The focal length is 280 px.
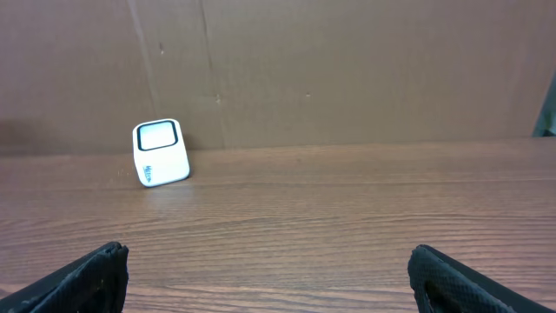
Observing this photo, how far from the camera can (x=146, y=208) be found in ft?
1.505

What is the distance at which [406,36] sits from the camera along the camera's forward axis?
0.525 m

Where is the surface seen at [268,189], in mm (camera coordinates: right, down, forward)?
(-13, 59, 481)

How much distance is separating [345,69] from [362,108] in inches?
3.57

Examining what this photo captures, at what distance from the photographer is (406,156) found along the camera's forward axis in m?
0.554

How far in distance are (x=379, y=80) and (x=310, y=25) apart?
17.4 cm

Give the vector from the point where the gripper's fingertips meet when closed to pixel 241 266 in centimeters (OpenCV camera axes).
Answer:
(-4.1, 9.7, 23.9)

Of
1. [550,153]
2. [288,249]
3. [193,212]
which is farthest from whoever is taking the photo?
[550,153]

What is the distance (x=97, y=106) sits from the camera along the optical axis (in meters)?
0.648

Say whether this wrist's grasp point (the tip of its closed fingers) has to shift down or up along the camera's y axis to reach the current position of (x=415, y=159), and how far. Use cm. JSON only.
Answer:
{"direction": "up", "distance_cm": 2.7}

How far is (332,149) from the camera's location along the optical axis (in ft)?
1.995

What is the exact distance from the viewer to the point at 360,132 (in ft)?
2.016

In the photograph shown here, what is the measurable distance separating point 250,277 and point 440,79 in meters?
0.513

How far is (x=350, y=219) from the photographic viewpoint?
396 millimetres

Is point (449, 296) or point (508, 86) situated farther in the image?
point (508, 86)

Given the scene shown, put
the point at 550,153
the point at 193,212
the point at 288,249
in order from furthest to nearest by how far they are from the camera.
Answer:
the point at 550,153, the point at 193,212, the point at 288,249

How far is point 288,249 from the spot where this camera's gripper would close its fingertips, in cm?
27.1

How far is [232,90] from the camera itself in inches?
23.67

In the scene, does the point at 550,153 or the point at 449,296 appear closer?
the point at 449,296

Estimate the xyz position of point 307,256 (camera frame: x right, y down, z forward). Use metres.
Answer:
(0.038, 0.122, 0.340)

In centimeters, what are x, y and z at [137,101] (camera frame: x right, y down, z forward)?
(-31.1, -12.2, 63.2)

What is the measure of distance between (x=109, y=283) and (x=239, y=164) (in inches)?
19.34

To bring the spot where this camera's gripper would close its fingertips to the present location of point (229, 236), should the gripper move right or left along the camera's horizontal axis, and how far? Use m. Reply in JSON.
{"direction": "left", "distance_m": 0.062}

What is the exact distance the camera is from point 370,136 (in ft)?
2.023

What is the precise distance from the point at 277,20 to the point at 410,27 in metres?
0.247

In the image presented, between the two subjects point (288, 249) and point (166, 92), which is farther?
point (166, 92)

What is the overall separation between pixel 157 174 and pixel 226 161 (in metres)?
0.142
